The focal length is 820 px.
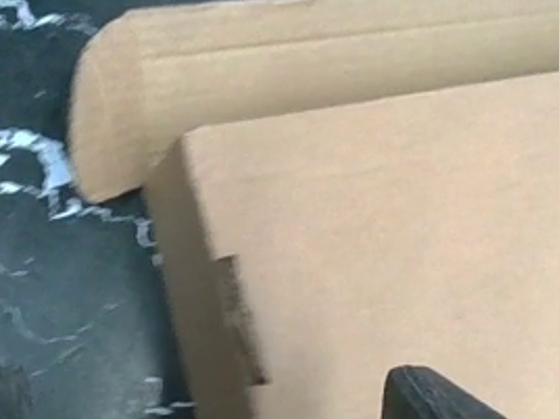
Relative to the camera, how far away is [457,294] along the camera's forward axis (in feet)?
0.667

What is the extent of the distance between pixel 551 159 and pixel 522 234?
0.077ft

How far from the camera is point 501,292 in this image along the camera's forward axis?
0.681 feet

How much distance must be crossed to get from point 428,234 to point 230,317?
55 millimetres

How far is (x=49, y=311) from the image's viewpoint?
221 millimetres

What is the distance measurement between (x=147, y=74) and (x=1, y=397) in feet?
0.418

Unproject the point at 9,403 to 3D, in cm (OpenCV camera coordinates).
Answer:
(-4.3, 3.1, 12.6)

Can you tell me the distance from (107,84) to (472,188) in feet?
0.323

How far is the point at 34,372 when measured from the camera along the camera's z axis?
0.215 metres

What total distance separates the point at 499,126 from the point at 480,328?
0.054 metres

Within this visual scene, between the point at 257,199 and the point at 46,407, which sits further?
the point at 46,407

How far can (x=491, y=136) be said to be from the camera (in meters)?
0.218

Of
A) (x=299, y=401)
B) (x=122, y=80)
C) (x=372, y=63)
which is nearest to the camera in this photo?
(x=299, y=401)

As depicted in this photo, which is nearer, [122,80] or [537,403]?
[537,403]

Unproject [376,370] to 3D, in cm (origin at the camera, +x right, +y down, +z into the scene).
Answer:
(2.3, 3.8, 19.1)

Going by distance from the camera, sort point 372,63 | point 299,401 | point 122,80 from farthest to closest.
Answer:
point 372,63 > point 122,80 > point 299,401

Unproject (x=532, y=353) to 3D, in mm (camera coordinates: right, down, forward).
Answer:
(64, 36, 207)

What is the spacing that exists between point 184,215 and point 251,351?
38 mm

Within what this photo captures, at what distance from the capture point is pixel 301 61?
0.811 ft

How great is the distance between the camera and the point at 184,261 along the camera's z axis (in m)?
0.207

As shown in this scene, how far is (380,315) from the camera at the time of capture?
19.5 centimetres

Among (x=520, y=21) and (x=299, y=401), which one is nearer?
(x=299, y=401)

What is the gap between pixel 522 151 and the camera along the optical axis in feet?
0.722
